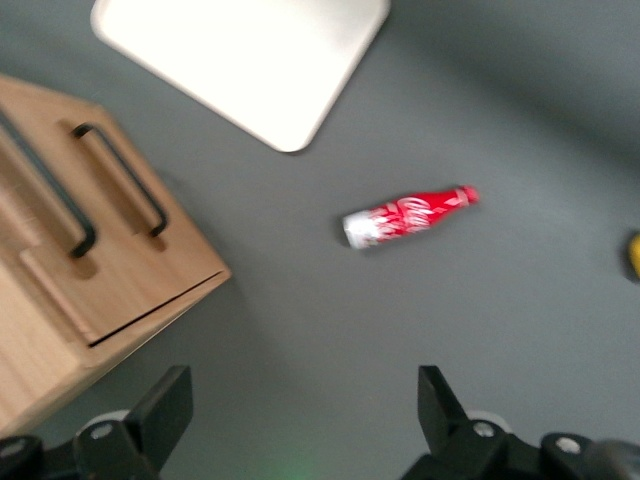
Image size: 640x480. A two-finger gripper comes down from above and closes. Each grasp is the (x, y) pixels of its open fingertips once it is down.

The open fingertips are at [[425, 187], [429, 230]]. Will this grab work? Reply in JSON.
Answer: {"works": true}

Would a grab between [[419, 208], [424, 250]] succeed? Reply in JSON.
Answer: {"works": false, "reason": "finger_hits_object"}

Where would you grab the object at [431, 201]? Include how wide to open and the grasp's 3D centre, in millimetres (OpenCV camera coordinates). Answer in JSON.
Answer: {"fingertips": [[402, 190], [416, 235]], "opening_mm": 71, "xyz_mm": [127, -40, 577]}

